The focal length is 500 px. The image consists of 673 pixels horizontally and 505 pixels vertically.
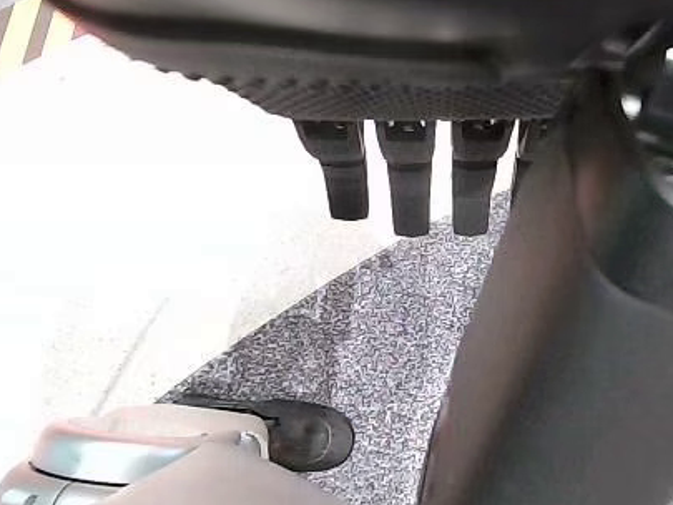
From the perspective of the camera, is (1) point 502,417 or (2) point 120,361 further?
(2) point 120,361

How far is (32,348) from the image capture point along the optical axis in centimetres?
61.2

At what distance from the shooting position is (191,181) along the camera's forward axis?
2.139 ft

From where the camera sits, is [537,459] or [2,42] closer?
[537,459]

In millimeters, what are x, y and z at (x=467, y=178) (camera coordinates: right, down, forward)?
(40, -23, 149)

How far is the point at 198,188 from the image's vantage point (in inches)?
25.64

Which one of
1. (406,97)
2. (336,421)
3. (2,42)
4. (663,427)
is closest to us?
(663,427)

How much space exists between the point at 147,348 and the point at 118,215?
0.155 m

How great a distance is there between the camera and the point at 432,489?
0.095m

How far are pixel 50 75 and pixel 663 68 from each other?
2.465 ft

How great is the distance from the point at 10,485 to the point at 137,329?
14.20 inches

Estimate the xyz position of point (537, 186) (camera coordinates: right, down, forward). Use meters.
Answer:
(0.027, -0.009, 0.063)

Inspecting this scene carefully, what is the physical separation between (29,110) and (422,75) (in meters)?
0.715

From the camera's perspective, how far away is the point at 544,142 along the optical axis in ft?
0.225

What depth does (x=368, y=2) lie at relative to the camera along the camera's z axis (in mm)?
53

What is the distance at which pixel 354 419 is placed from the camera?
1.981 feet

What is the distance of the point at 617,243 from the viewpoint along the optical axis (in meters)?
0.048

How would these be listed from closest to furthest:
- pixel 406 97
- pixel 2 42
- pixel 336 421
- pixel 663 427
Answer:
pixel 663 427 → pixel 406 97 → pixel 336 421 → pixel 2 42

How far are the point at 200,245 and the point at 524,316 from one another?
60.2 cm

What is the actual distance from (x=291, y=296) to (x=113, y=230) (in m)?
0.210

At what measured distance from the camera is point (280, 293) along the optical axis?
0.630m

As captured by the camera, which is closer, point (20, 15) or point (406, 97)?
point (406, 97)

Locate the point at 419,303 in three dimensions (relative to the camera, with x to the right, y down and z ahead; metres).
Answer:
(0.106, 0.064, 0.637)
